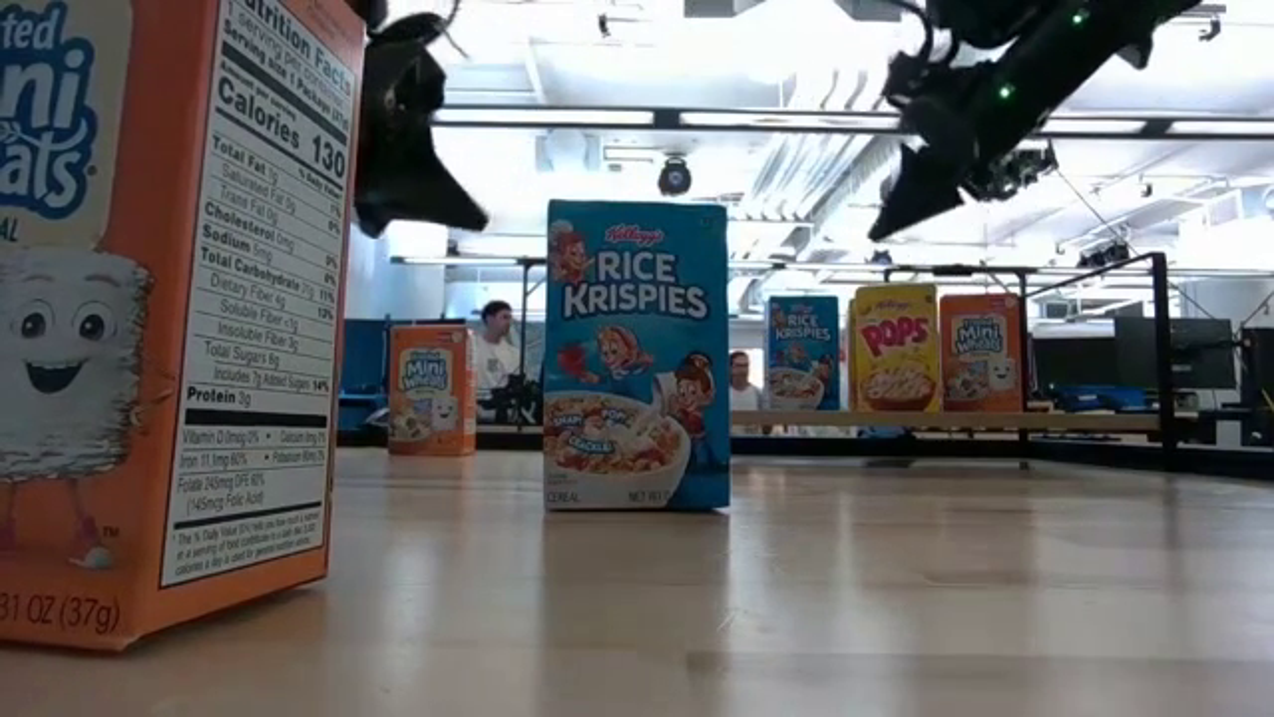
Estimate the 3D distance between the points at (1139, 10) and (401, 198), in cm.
52.7
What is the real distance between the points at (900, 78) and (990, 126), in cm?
7.4
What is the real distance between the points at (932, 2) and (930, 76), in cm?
7.9
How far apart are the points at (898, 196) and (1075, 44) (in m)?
0.145
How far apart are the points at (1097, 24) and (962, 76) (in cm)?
8.4
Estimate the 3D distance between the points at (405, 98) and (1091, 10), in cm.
47.9
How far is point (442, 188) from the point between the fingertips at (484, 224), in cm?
3.8
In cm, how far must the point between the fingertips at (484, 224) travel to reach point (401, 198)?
6.0
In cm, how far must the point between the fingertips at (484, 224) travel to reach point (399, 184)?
6.4
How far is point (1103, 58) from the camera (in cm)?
45.3
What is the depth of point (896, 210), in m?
0.522
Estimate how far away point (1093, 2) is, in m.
0.441
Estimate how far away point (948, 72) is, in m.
0.488
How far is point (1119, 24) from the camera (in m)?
0.437
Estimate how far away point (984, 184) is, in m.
0.548
